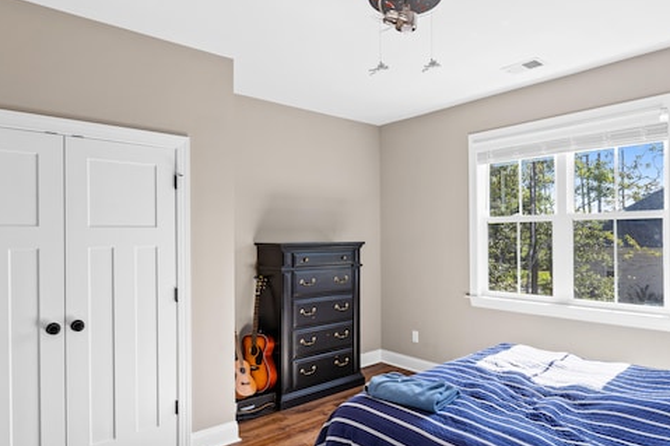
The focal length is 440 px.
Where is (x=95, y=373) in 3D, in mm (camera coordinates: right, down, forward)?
(-1369, 877, 2668)

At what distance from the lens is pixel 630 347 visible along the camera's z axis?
2.91m

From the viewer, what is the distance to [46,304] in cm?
255

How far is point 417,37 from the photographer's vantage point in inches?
109

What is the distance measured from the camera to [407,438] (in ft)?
5.33

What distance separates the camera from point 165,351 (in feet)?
9.55

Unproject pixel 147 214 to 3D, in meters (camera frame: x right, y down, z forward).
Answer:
(-1.15, -0.05, 2.87)

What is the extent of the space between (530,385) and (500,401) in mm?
291

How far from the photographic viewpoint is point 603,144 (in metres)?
3.10

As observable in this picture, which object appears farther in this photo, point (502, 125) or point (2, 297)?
point (502, 125)

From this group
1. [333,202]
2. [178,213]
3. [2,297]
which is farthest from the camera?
[333,202]

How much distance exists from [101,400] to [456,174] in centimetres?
328

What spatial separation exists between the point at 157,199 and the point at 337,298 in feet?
5.92

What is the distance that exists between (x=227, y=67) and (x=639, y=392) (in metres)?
3.15

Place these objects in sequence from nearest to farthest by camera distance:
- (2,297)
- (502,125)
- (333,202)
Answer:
1. (2,297)
2. (502,125)
3. (333,202)

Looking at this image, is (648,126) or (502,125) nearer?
(648,126)

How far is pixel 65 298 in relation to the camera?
8.54 ft

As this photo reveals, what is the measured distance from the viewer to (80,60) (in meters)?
2.71

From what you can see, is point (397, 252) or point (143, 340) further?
point (397, 252)

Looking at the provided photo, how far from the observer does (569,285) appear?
11.0ft

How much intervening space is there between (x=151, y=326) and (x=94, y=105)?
1359mm

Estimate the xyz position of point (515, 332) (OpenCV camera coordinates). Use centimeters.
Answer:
(156, 94, 363)

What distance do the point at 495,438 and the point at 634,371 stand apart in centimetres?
120
